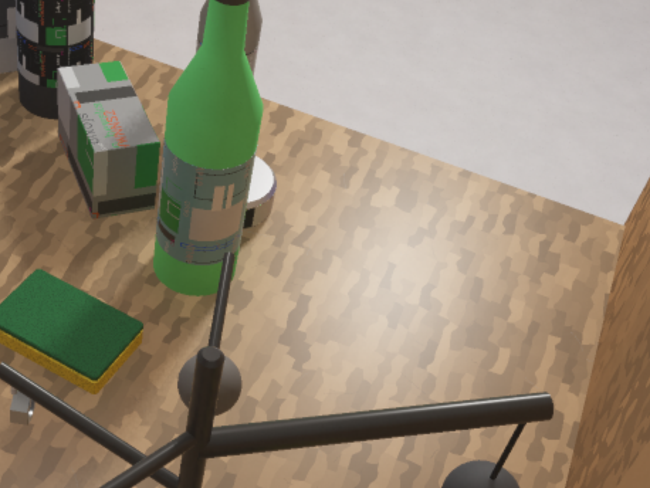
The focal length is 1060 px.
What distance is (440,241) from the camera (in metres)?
1.05

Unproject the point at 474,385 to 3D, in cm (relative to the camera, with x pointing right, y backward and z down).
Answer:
(13.0, -92.8, 12.3)

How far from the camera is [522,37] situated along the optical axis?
2.59 metres

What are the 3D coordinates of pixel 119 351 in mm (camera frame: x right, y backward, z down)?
(-167, -851, 87)

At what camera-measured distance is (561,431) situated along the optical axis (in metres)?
0.91

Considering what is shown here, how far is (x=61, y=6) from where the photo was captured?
3.247 feet

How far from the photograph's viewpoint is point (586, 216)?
111.9 cm

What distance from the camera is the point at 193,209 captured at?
0.87 m

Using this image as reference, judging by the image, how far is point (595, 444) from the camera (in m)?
0.82

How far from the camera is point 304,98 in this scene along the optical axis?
7.442ft

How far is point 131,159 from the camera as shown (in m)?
0.95
